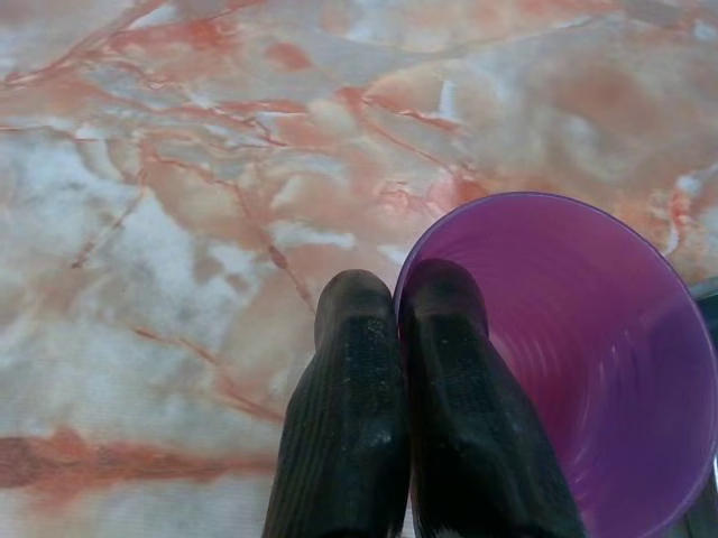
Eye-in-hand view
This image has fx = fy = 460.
Prompt: The point at (256, 82) vs the cup seen at (583, 359), which is nearer the lens?
Response: the cup seen at (583, 359)

Prompt: What's the spatial distance between the cup seen at (583, 359) and the point at (442, 25)? Measure in metres. No need to be exact.
Response: 0.24 metres

Prompt: Give me the depth of the point at (535, 142). Measure in metres. No need to be exact.
Response: 0.24 metres

